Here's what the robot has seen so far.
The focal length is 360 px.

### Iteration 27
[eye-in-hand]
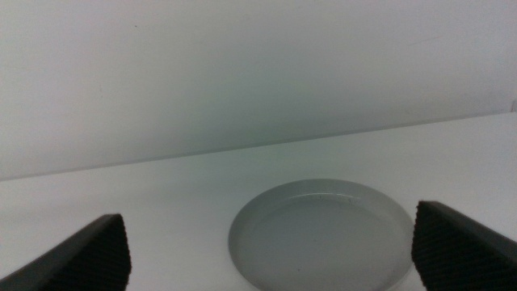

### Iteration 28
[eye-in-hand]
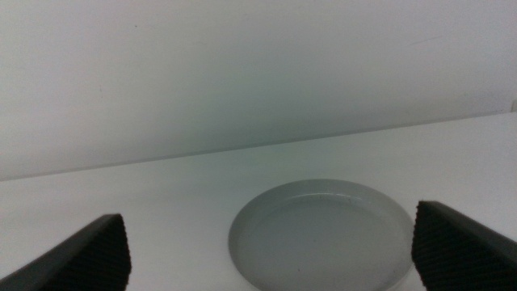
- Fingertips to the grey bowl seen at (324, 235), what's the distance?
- around 29.7cm

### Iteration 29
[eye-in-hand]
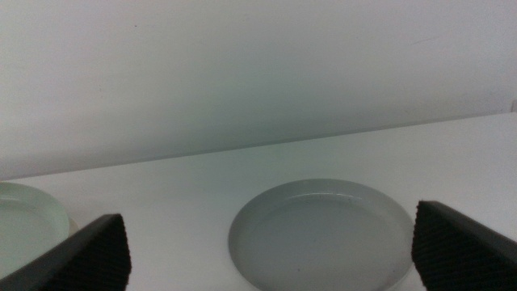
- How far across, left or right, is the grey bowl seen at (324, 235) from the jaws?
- right: 6.7cm

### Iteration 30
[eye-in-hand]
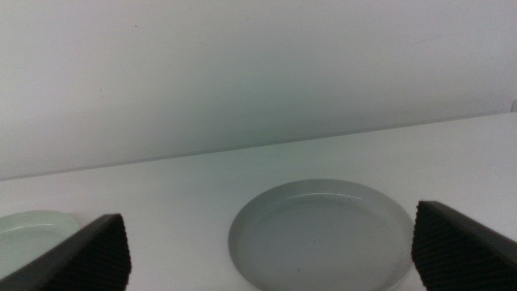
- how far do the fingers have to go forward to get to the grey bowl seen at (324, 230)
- around 25.1cm
